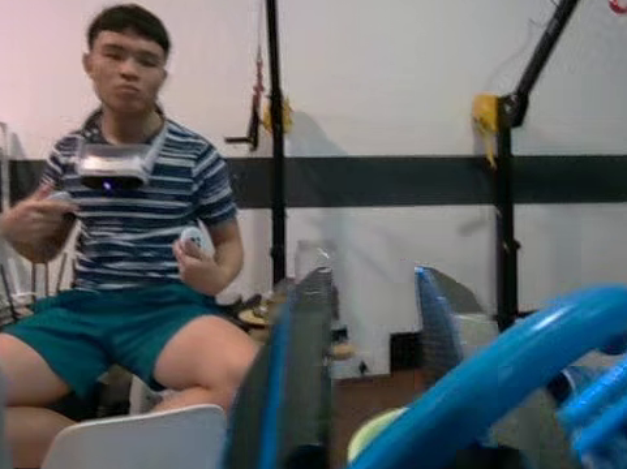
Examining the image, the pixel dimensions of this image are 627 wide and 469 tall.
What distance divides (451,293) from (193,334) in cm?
110.0

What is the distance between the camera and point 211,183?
1.28 meters

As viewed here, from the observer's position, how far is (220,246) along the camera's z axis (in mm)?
1327

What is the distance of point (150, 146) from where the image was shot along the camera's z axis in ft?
3.84

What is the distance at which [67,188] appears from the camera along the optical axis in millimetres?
1224

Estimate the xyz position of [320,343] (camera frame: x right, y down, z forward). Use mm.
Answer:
(1, 16, 79)

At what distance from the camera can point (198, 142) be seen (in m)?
1.27

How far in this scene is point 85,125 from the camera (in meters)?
1.19

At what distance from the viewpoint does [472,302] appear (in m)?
0.09

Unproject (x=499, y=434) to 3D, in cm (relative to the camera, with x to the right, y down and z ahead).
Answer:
(2.4, 2.6, 6.8)

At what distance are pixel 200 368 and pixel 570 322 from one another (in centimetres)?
108.2

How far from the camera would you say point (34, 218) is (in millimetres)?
990

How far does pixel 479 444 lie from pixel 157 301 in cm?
123.9

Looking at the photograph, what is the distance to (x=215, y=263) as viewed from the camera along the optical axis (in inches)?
48.24

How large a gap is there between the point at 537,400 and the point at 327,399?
2.9 centimetres

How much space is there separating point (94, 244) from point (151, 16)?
0.54 m

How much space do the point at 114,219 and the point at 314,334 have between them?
1231mm

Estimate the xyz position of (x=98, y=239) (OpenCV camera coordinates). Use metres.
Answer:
(-0.499, 0.010, 1.241)
